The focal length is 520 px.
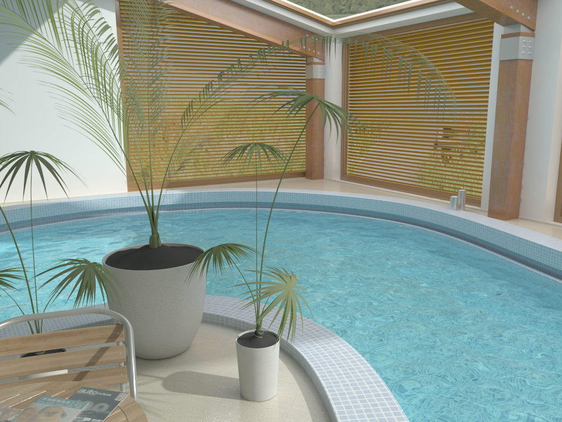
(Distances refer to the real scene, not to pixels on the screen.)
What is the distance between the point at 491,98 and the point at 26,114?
753 cm

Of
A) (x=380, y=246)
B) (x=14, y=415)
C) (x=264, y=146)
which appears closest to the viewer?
(x=14, y=415)

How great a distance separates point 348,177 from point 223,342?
8.10 metres

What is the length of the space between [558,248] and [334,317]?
8.93ft

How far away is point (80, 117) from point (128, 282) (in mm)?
7054

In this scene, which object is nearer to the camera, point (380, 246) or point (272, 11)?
point (380, 246)

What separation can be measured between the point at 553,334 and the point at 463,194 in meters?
3.94

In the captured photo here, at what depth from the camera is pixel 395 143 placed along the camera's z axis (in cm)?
1025

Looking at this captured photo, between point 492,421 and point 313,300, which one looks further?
point 313,300

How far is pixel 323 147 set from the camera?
11.6 meters

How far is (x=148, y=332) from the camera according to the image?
318 cm

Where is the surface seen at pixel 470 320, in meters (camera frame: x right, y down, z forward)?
(1.66, 0.96, 4.55)

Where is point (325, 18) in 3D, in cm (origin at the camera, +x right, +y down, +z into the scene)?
(92, -396, 1067)

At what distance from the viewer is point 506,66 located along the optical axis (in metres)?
7.05

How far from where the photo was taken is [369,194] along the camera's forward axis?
9.64 m

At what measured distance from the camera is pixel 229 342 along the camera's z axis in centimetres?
357

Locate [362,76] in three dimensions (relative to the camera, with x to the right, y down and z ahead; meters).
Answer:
(1.70, -2.83, 10.89)

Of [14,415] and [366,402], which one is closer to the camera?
[14,415]

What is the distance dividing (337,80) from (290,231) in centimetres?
455

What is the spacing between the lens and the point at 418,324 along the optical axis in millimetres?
4464

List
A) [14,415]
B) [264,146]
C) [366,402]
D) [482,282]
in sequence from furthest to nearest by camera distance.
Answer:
[482,282] → [264,146] → [366,402] → [14,415]

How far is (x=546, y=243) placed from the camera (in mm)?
5793

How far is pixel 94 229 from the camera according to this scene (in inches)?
318
